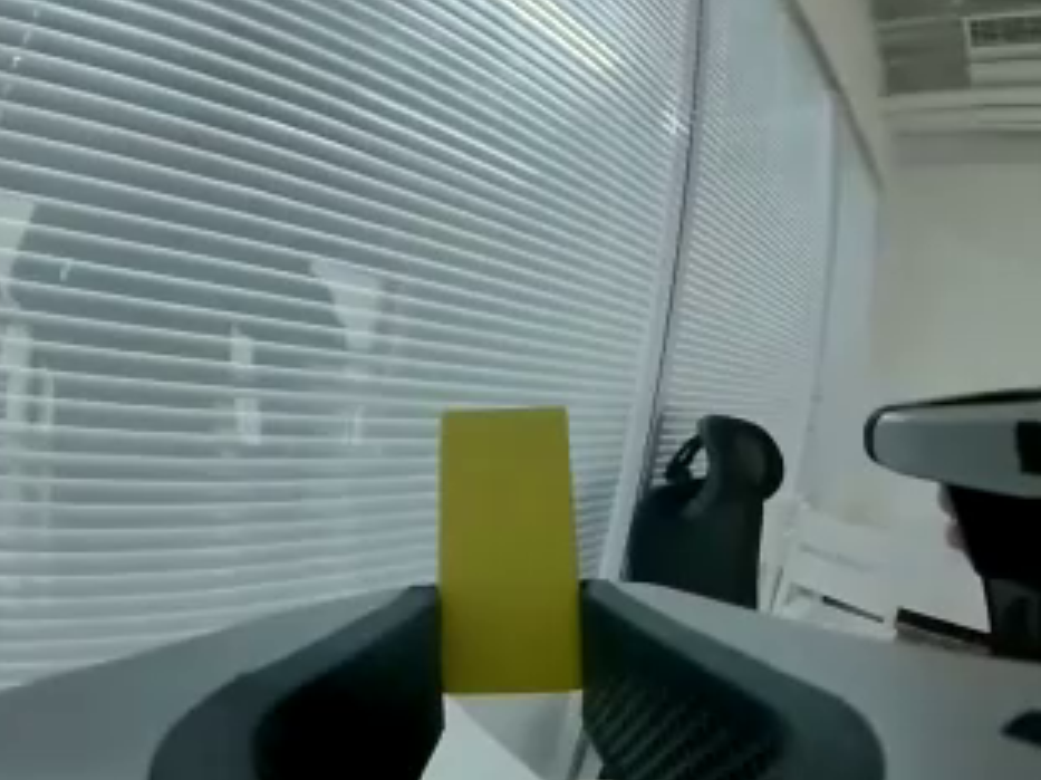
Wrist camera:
Prompt: Point to the yellow block.
Response: (510,543)

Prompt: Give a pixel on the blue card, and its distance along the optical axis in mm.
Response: Not in the image.

